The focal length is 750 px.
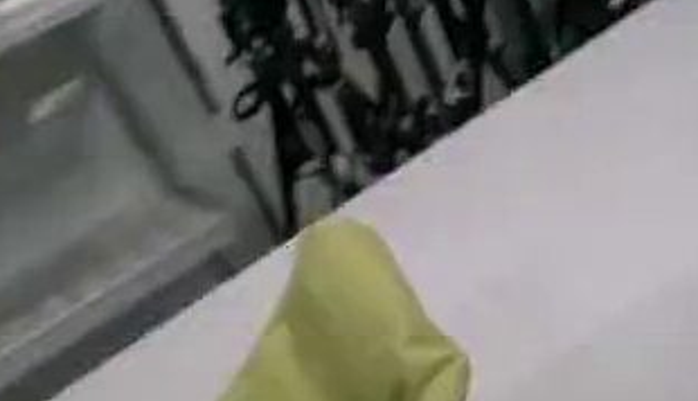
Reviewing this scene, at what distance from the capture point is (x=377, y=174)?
1221 millimetres

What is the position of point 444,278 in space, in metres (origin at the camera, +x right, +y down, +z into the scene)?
(0.063, 0.051, 0.481)

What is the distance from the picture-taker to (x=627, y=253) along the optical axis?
1.340ft

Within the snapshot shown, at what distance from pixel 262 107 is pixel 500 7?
0.584 meters

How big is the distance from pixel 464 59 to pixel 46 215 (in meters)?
0.855

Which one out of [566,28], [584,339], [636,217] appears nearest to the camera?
[584,339]

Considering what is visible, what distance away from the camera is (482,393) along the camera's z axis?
0.353 m

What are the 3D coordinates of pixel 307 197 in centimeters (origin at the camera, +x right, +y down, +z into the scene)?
(-8.1, -0.5, 148.6)

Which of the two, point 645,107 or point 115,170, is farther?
point 115,170

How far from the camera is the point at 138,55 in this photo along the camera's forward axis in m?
1.071

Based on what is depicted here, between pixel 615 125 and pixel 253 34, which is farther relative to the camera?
pixel 253 34

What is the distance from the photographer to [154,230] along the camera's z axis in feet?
3.874

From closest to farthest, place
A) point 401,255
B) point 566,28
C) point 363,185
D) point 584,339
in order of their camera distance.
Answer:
1. point 584,339
2. point 401,255
3. point 363,185
4. point 566,28

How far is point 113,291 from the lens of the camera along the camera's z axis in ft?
3.292

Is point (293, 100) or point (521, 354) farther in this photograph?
point (293, 100)

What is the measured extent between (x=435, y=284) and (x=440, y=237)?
2.78 inches

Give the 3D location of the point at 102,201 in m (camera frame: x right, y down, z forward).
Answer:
(-0.446, 0.004, 1.370)

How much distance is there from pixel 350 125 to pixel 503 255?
0.738 meters

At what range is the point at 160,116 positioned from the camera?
3.751 ft

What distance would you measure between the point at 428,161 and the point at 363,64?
0.682m

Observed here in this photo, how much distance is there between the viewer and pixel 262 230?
103.7 cm

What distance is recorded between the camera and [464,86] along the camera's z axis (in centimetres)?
150.6

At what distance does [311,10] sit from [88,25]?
365 millimetres
